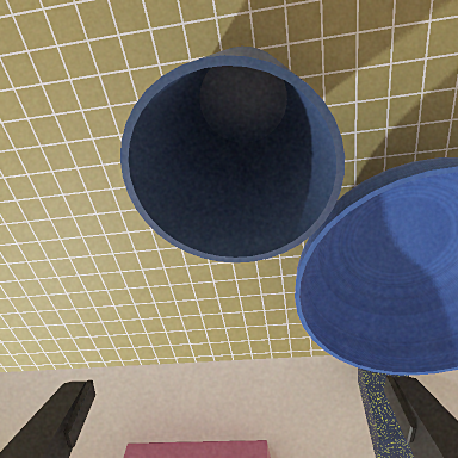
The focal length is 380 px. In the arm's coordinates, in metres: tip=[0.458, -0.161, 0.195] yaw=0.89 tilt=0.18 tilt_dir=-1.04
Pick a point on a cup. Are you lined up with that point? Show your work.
Cup: pixel (233, 158)
Where the gripper would land: (252, 160)
Offset right in the image ~ -0.012 m
Offset up in the image ~ 0.001 m
Image right, in the arm's axes = (cos(yaw), sin(yaw)) = (cos(0.89), sin(0.89)) = (0.629, 0.777)
Image up, in the arm's axes = (-sin(yaw), cos(yaw)) = (-0.777, 0.629)
Move = offset right * image right + offset up * image up = -0.012 * (0.629, 0.777) + 0.001 * (-0.777, 0.629) = (-0.008, -0.009) m
Target = tip + move = (0.458, -0.161) + (-0.008, -0.009) = (0.450, -0.170) m
Distance to move = sqrt((-0.008)**2 + (-0.009)**2) = 0.012 m
Lined up (within 0.02 m)? 0.012 < 0.02, so yes
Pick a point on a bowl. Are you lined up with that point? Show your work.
Bowl: pixel (426, 267)
Where the gripper would land: (252, 160)
Offset right in the image ~ 0.130 m
Offset up in the image ~ -0.094 m
Image right, in the arm's axes = (cos(yaw), sin(yaw)) = (cos(0.89), sin(0.89)) = (0.629, 0.777)
Image up, in the arm's axes = (-sin(yaw), cos(yaw)) = (-0.777, 0.629)
Move = offset right * image right + offset up * image up = 0.130 * (0.629, 0.777) + (-0.094) * (-0.777, 0.629) = (0.155, 0.042) m
Target = tip + move = (0.458, -0.161) + (0.155, 0.042) = (0.613, -0.119) m
Distance to move = sqrt(0.155**2 + 0.042**2) = 0.161 m
Lined up (within 0.02 m)? 0.161 >= 0.02, so no
